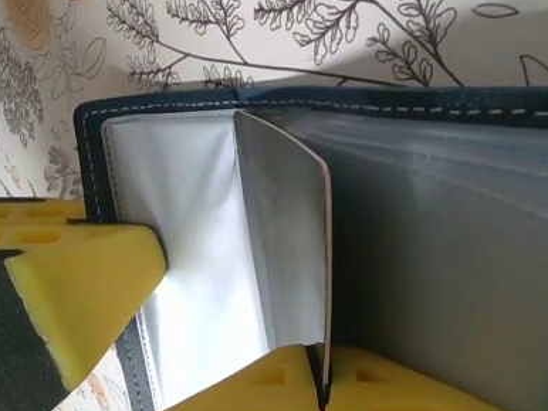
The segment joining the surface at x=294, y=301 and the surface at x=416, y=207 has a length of 0.039 m.
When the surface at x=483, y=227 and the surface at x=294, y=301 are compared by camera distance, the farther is the surface at x=294, y=301.
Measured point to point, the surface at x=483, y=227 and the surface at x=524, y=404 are 0.024 m apart.
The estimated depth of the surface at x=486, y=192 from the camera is 0.074 m.
